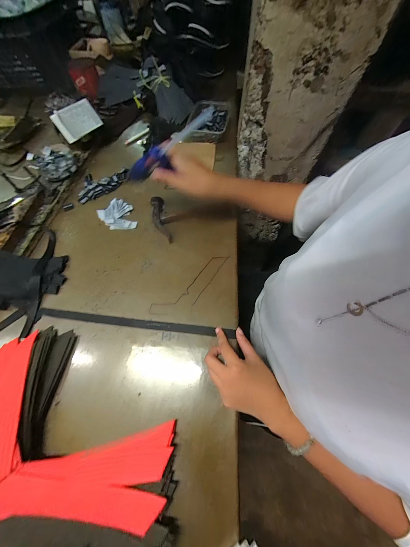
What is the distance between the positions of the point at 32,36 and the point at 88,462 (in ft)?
3.724

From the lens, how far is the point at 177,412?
0.297 m

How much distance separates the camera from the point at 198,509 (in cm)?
25.1

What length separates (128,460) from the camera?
0.266 meters

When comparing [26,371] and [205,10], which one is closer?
[26,371]

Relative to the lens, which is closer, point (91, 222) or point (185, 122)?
point (91, 222)

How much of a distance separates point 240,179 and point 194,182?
0.282 ft

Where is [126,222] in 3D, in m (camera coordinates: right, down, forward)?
(-0.190, -0.124, 0.469)

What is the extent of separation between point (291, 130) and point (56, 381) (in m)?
0.691

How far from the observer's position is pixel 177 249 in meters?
0.434

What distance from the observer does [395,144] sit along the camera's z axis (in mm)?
209

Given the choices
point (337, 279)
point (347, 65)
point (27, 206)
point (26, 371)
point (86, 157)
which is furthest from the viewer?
point (86, 157)

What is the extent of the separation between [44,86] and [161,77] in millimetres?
479

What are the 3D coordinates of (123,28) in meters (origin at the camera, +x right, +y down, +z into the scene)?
(-0.327, -0.984, 0.779)

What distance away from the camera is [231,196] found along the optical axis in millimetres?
376

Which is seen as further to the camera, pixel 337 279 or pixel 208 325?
pixel 208 325

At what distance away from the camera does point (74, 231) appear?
457 mm

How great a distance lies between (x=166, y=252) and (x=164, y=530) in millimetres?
408

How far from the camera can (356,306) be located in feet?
0.612

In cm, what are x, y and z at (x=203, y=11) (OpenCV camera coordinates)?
(-0.4, -87.1, 64.5)

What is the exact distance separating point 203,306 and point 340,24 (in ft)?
1.699

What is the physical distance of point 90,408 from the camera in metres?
0.304

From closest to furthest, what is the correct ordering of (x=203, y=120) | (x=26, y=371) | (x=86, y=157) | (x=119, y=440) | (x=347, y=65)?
1. (x=119, y=440)
2. (x=26, y=371)
3. (x=347, y=65)
4. (x=86, y=157)
5. (x=203, y=120)
